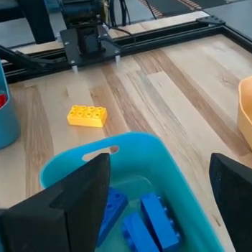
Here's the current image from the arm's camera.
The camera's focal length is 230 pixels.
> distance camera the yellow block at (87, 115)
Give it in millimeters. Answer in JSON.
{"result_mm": 406}
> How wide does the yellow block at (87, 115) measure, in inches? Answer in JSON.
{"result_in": 1.5}
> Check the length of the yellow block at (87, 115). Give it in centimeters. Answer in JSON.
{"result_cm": 6.9}
